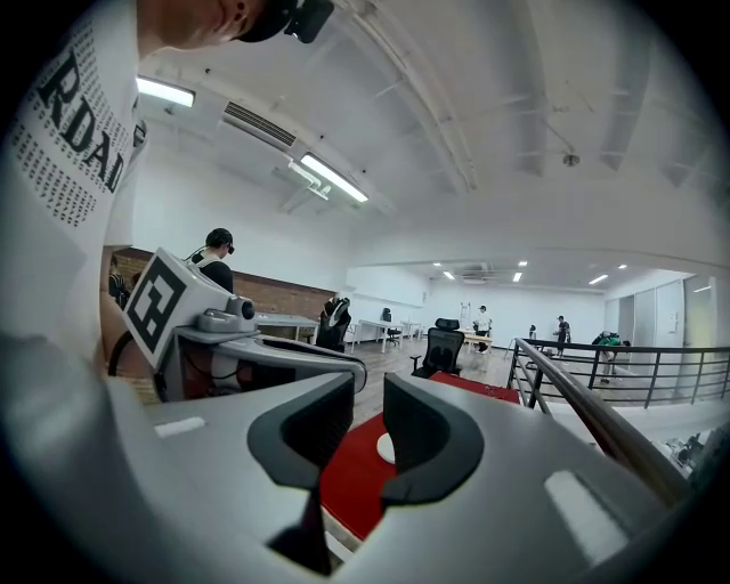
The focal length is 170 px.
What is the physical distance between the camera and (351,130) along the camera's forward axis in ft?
5.448

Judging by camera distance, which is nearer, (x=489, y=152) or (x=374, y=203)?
(x=489, y=152)

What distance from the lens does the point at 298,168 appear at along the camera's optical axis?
5.589ft

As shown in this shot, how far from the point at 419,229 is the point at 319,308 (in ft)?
8.326

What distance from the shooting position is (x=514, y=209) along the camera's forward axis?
185.4 centimetres

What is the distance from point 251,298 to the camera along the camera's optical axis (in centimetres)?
257.2

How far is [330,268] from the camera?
11.910 feet

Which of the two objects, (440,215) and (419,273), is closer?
(440,215)

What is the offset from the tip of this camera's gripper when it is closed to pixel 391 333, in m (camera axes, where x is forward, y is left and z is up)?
(4.784, -0.684, -1.232)

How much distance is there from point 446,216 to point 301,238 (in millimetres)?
2634

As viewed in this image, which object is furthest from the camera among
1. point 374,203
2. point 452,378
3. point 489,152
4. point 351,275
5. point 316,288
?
point 351,275

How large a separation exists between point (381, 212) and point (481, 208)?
1947 millimetres

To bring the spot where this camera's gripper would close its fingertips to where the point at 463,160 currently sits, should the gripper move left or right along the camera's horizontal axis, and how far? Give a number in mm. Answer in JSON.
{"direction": "right", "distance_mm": 1280}

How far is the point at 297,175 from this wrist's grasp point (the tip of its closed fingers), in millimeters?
2470

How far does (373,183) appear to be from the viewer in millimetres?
2569

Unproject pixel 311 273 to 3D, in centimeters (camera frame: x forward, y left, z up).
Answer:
(332.5, 113.5, 33.1)

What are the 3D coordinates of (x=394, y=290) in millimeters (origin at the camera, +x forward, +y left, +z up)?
(5295, -794, -19)

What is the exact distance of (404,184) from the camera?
99.67 inches

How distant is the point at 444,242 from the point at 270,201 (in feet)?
9.914

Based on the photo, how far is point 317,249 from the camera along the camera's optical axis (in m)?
3.371

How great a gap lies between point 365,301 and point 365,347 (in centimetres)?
119.3

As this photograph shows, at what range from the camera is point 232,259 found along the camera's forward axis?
2.243m

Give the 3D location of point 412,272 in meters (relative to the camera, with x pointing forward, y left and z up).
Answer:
(5.650, -1.471, 0.595)

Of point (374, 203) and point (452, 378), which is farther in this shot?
point (374, 203)

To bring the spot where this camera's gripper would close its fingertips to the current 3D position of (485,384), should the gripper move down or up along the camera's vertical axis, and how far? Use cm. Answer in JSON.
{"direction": "down", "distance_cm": 55.2}

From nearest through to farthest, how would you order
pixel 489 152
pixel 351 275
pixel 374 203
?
pixel 489 152 < pixel 374 203 < pixel 351 275

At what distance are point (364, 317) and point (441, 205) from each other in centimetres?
325.5
